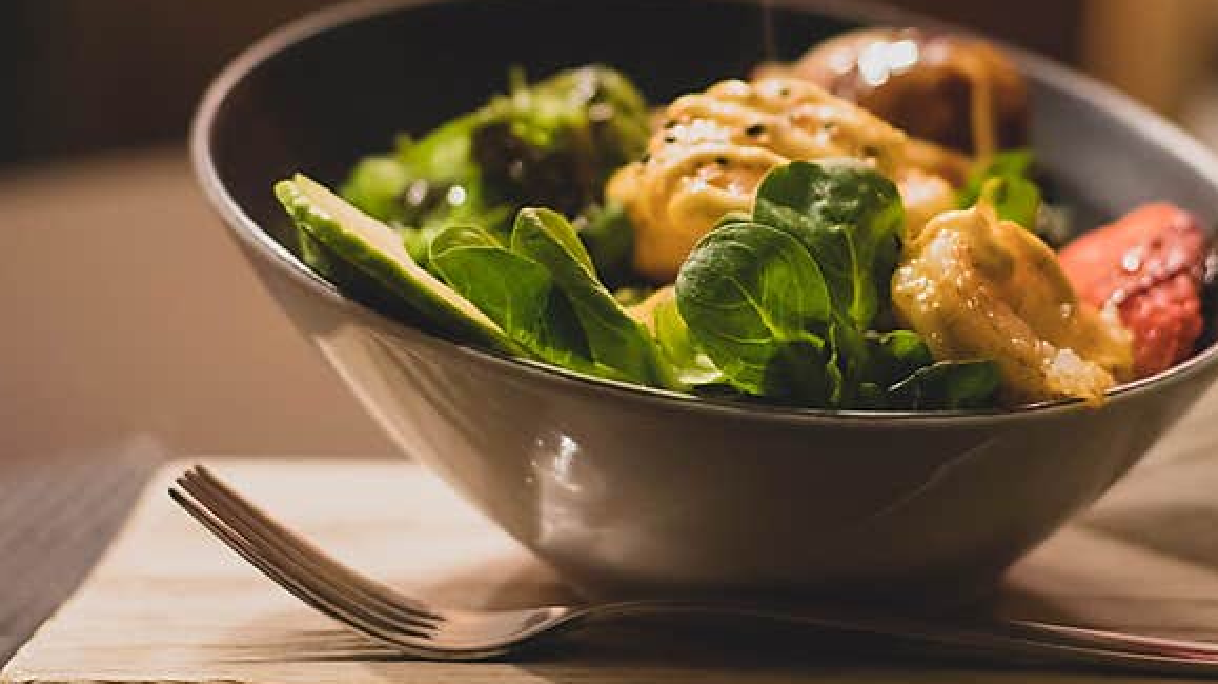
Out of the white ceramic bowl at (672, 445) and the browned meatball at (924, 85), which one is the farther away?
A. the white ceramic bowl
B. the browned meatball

B. the browned meatball

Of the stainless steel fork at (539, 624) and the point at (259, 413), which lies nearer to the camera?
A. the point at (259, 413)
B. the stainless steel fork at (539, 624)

B. the stainless steel fork at (539, 624)

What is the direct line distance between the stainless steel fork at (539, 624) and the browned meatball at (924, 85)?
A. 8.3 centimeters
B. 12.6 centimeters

B. 12.6 centimeters

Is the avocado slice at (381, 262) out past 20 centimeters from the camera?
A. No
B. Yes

B. Yes

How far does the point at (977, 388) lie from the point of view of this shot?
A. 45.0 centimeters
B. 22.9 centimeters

A. 45.0 centimeters

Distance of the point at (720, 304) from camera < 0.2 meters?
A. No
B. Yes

A. No

